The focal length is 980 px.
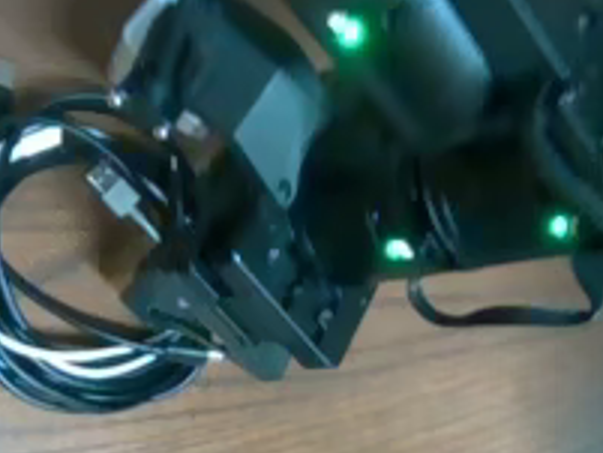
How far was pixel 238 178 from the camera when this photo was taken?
1.139 ft

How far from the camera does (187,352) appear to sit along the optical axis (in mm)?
437

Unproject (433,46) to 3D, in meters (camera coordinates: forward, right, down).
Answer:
(0.247, 0.032, -0.044)

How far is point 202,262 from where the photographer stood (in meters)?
0.33

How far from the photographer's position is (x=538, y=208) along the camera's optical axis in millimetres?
284

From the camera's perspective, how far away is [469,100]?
0.26 m

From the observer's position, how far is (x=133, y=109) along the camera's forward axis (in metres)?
0.32

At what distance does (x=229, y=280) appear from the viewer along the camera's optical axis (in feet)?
1.09

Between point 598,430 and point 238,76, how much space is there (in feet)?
1.23

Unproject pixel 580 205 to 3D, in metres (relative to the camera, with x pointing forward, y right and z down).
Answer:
(0.265, 0.074, -0.005)

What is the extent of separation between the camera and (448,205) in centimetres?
30.4

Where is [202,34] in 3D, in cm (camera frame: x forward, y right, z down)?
(32.2, -3.3, -6.2)

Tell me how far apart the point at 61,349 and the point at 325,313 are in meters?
0.14

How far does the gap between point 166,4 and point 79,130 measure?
5.03 inches

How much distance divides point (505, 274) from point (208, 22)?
1.005ft

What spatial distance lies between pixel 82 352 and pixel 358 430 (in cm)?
15.9

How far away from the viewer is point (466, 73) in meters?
0.25

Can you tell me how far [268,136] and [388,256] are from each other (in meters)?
0.06
